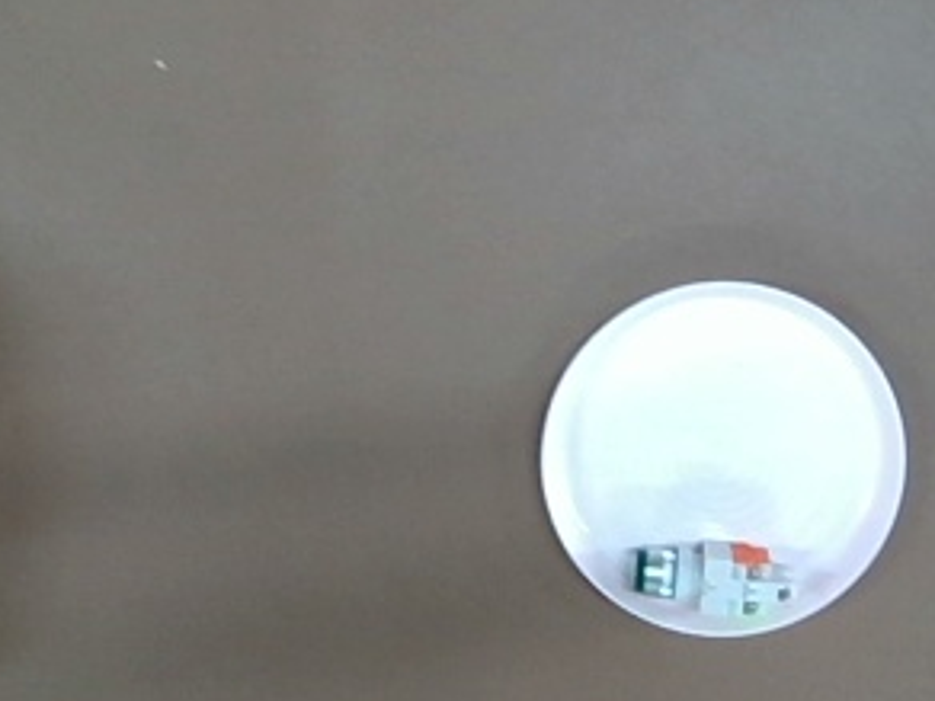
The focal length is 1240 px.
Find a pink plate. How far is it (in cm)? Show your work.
Position in the image: (725, 427)
Opposite edges: (596, 332), (849, 585)
Apparent size = sqrt((849 - 596)^2 + (585 - 332)^2) = 358 px
True size: about 18.7 cm
Depth = focal length * true size / apparent size = 1240 * 18.7 / 358 = 64.8 cm
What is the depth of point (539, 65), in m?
0.630
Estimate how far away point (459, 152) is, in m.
0.640
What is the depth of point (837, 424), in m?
0.642
